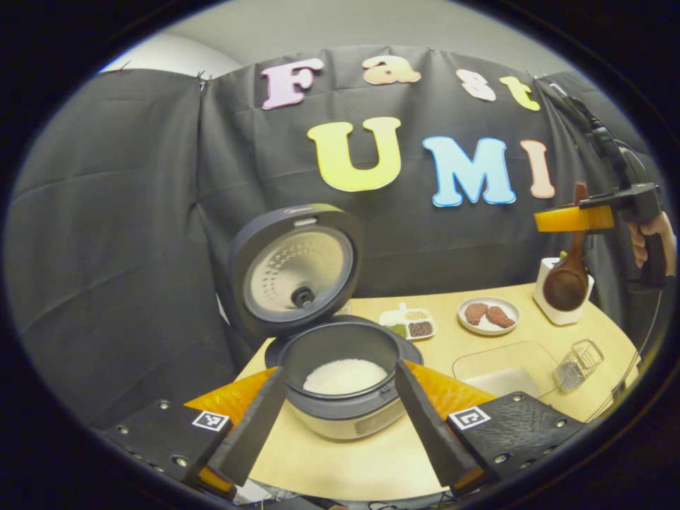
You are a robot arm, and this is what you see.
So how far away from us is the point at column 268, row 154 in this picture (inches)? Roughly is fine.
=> I'd estimate 32 in.
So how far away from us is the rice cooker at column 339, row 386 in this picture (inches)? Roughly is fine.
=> I'd estimate 14 in.
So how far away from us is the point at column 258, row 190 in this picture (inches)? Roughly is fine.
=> I'd estimate 33 in.
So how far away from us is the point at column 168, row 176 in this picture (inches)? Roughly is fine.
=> I'd estimate 28 in.
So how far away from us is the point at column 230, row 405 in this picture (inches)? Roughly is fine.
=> I'd estimate 3 in.
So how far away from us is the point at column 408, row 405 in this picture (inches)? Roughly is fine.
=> I'd estimate 4 in.
